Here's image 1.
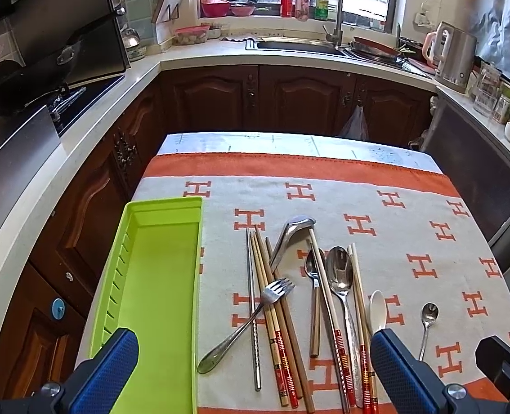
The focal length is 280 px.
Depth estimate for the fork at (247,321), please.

30.1 cm

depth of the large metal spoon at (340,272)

33.8 cm

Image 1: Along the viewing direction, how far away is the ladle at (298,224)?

38.6 cm

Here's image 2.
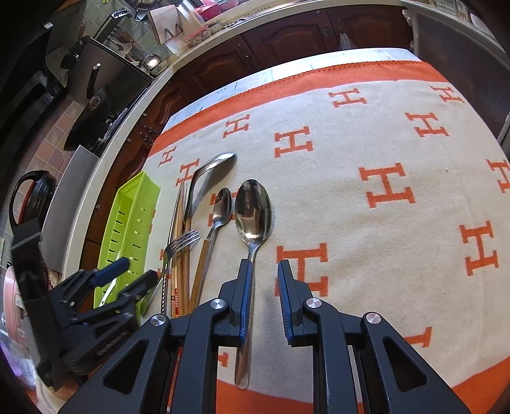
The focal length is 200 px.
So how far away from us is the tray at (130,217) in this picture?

24.7 cm

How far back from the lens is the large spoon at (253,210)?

18.3 cm

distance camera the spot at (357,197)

16.3 cm

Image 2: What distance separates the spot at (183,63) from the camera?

62.6 cm

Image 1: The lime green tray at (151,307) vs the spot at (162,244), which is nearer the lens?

the lime green tray at (151,307)

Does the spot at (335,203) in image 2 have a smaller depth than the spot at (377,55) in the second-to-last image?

yep

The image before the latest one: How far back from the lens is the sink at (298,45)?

112.3 cm

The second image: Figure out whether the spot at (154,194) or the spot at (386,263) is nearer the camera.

the spot at (386,263)

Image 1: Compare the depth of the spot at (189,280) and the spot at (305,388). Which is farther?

the spot at (189,280)

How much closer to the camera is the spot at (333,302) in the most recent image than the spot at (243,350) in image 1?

13.9 cm

